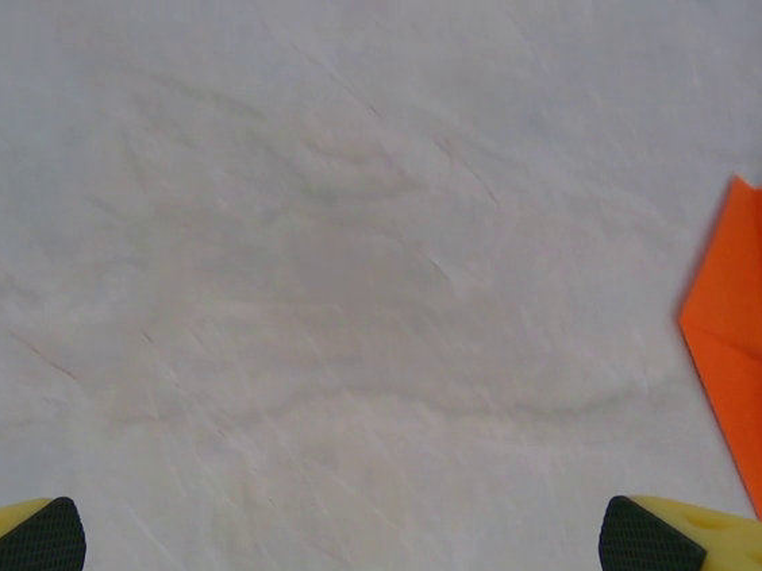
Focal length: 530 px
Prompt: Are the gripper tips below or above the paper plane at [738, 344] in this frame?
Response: below

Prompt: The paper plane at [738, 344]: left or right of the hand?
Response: right

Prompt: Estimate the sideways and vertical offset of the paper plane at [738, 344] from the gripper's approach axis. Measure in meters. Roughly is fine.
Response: right by 0.21, down by 0.06

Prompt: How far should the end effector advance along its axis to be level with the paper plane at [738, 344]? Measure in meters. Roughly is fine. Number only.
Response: 0.18

